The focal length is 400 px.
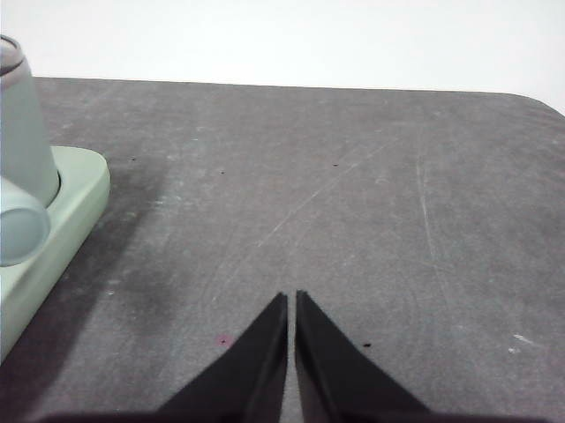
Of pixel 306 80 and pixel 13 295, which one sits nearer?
pixel 13 295

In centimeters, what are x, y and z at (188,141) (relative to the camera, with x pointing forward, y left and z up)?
(48.4, 12.3, 8.4)

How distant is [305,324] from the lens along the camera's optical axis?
9.8 centimetres

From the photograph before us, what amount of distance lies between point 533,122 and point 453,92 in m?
0.15

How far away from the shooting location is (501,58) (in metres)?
0.66

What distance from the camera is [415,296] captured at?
11.32 inches

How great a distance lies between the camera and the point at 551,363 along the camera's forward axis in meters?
0.24

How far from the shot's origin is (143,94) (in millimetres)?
618

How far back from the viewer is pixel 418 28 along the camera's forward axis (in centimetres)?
63.8

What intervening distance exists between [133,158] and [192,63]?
291mm

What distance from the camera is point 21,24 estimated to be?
62.7cm

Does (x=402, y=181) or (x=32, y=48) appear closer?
(x=402, y=181)

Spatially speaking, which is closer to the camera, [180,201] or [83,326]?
[83,326]

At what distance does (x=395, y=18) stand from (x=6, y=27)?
0.62 m

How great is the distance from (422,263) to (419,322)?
6.1cm

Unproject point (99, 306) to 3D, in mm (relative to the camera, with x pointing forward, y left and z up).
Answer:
(266, 127, -64)

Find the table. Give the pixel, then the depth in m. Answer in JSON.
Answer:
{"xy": [354, 194], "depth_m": 0.401}

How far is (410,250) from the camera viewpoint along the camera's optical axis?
1.082ft
